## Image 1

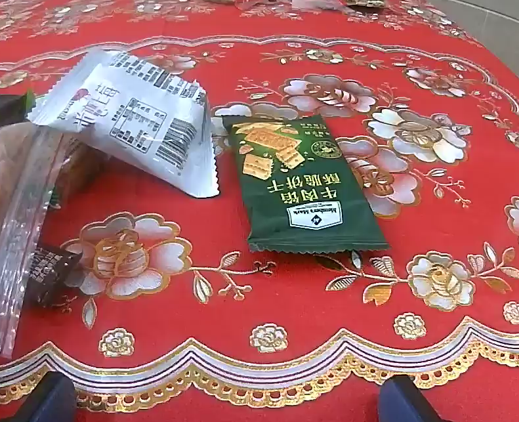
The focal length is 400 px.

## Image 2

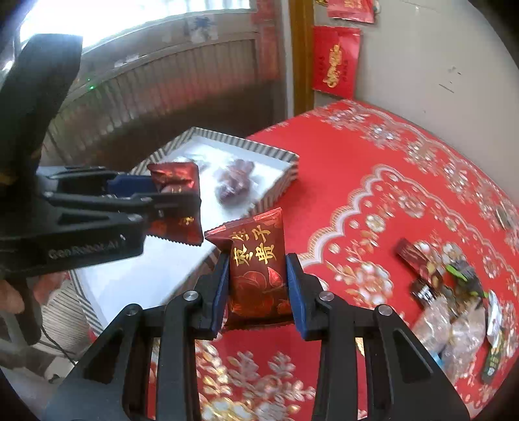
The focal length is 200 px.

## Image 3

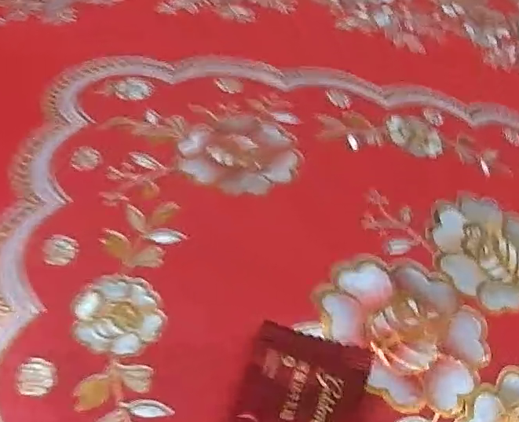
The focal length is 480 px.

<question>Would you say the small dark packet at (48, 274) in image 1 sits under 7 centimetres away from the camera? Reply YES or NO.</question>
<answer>NO</answer>
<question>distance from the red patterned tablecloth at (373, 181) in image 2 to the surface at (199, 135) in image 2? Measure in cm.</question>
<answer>32.1</answer>
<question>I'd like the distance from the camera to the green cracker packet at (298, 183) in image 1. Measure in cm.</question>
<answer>16.3</answer>
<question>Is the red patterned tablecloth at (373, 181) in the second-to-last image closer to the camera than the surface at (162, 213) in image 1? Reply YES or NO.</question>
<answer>NO</answer>
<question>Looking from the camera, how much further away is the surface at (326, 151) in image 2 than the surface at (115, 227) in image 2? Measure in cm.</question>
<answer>25.8</answer>
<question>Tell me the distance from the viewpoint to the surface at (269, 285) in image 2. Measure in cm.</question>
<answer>10.2</answer>
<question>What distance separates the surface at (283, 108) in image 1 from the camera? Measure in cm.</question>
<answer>22.4</answer>
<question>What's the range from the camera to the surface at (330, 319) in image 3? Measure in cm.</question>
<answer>14.6</answer>
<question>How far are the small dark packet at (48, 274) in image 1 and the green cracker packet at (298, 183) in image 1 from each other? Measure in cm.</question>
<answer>10.2</answer>
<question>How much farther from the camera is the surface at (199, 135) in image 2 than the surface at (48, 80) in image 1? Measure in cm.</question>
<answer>10.6</answer>
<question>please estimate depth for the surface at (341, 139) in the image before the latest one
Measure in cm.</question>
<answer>34.7</answer>
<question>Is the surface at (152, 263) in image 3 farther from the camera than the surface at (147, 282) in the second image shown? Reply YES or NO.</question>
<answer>NO</answer>
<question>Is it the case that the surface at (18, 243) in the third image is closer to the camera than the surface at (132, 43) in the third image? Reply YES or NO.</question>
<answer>YES</answer>
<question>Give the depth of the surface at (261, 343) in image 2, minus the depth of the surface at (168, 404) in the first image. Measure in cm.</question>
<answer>4.5</answer>
